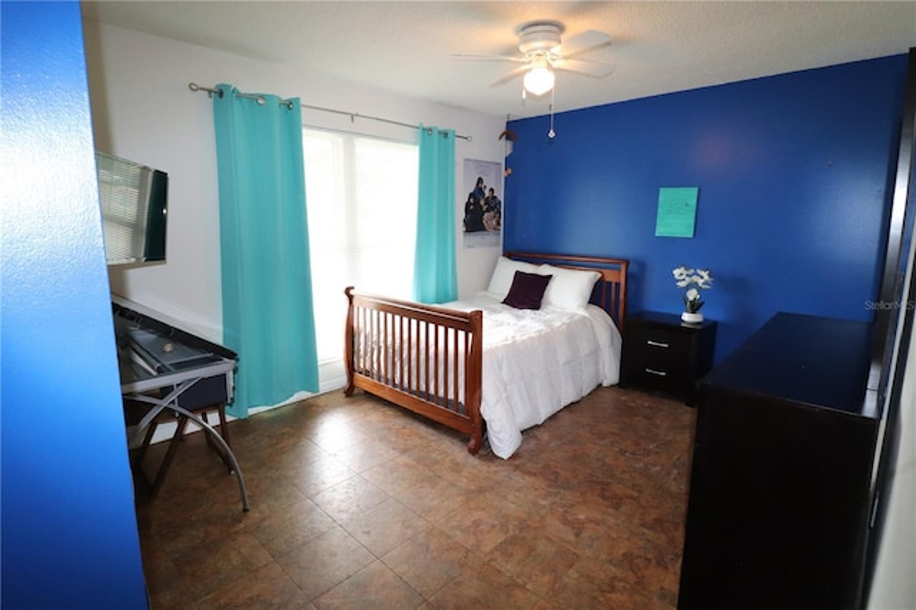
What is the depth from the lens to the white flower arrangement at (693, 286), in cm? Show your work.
Opposite edges: (692, 267), (692, 313)
Actual span across the line of sight ~ 34.1 cm
Span in the image = 313 - 267 = 46 px
Focal length ~ 460 px
Depth = focal length * actual span / span in the image = 460 * 34.1 / 46 = 341.0 cm
